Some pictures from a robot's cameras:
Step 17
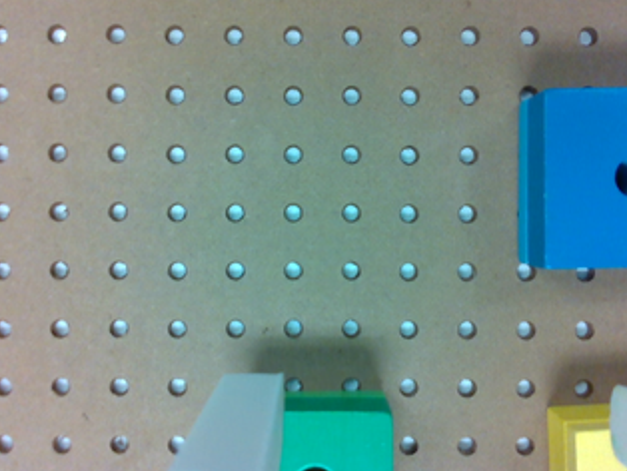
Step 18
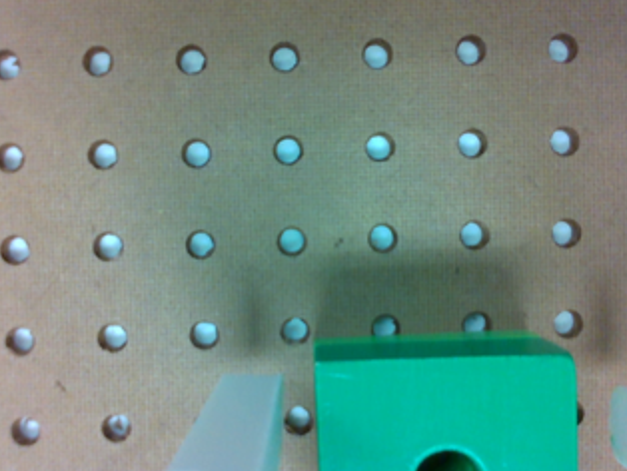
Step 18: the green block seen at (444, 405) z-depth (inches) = 5.2
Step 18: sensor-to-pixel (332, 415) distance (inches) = 5.2
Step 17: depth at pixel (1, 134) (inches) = 10.3
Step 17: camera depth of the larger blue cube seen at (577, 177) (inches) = 9.2
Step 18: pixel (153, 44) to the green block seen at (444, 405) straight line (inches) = 4.6
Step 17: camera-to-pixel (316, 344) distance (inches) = 3.0
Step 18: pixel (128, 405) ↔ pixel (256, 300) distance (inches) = 1.8
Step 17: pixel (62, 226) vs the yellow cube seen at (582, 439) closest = yellow cube seen at (582, 439)
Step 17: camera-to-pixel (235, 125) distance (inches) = 10.3
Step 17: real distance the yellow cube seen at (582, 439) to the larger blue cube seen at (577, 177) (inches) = 8.8
